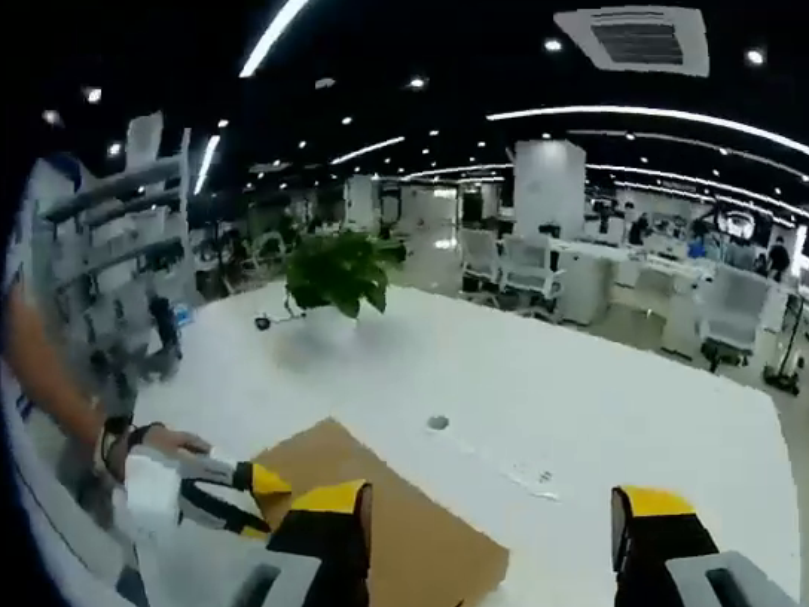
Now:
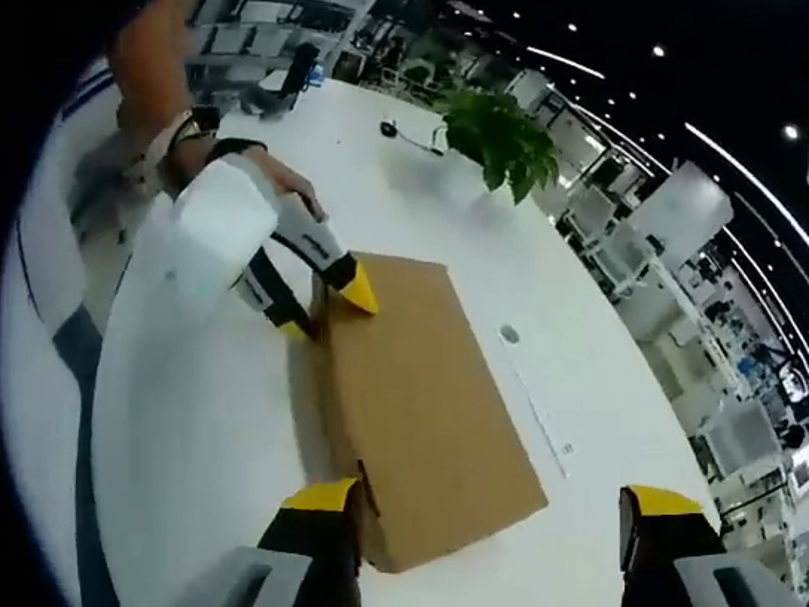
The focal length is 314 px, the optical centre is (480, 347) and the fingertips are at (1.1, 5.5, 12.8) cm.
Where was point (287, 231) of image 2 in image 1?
[193, 473]
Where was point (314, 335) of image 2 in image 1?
[267, 527]
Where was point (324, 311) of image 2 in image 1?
[260, 508]
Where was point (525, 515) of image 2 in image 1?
[502, 569]
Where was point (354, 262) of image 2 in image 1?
[251, 465]
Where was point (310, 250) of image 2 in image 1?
[215, 477]
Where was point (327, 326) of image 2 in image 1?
[266, 517]
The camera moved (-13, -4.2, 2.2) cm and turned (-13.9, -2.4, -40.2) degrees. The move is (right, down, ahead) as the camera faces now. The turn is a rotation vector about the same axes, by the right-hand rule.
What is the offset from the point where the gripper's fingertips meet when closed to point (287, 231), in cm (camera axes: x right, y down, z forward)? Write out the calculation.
Same point in image 1: (193, 473)
Lens distortion: too large to triangulate
Depth by eye ≈ 17.3 cm
Right of the camera ≈ -13.1 cm
Down from the camera ≈ -7.9 cm
From the fingertips = (right, down, depth) - fingertips = (-13.1, -7.9, 17.3) - (1.1, 5.5, 12.8) = (-14.2, -13.4, 4.5) cm
Would closing now pinch that exact spot? no
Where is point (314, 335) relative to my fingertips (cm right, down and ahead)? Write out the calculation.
Same point in image 1: (267, 527)
Lens distortion: too large to triangulate
Depth by eye ≈ 26.2 cm
Right of the camera ≈ -15.4 cm
Down from the camera ≈ -1.1 cm
From the fingertips = (right, down, depth) - fingertips = (-15.4, -1.1, 26.2) - (1.1, 5.5, 12.8) = (-16.5, -6.6, 13.4) cm
Would closing now pinch that exact spot? no
